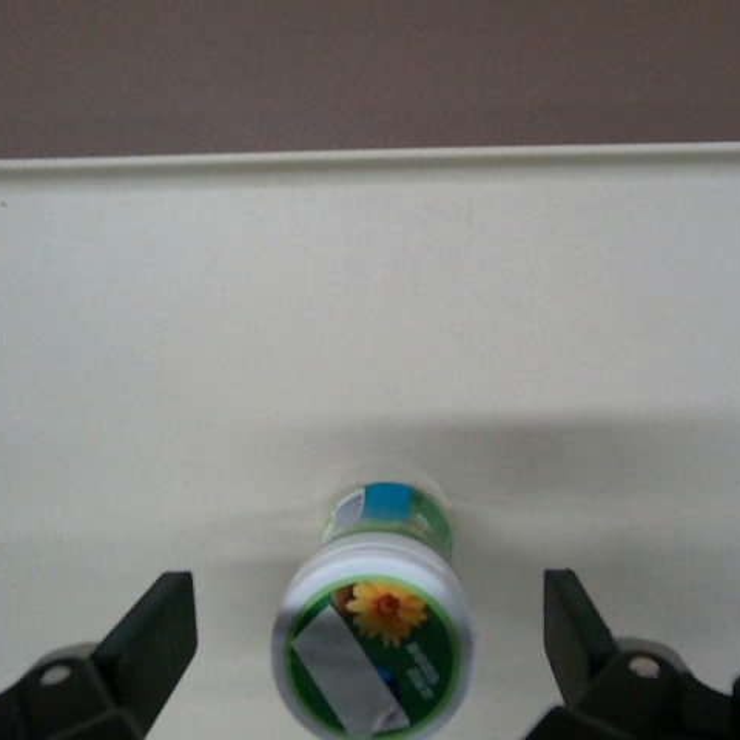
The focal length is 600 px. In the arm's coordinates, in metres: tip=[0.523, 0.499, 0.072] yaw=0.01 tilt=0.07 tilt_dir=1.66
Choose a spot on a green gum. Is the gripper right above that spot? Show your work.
Green gum: at (375, 642)
Spot straight below the gripper: (372, 574)
Offset right in the picture ≈ 0.001 m
Offset up in the picture ≈ -0.017 m
Picture right, in the arm's axes = (cos(yaw), sin(yaw)) = (cos(0.01), sin(0.01)) = (1.000, 0.010)
Picture up, in the arm's axes = (-sin(yaw), cos(yaw)) = (-0.010, 1.000)
Move = offset right · picture right + offset up · picture up = 0.001 · (1.000, 0.010) + (-0.017) · (-0.010, 1.000) = (0.001, -0.017) m
Goal = tip + move = (0.523, 0.499) + (0.001, -0.017) = (0.524, 0.482) m
Distance to move = √(0.001² + (-0.017)²) = 0.017 m
Lined up (within 0.02 m)? 0.017 < 0.02, so yes
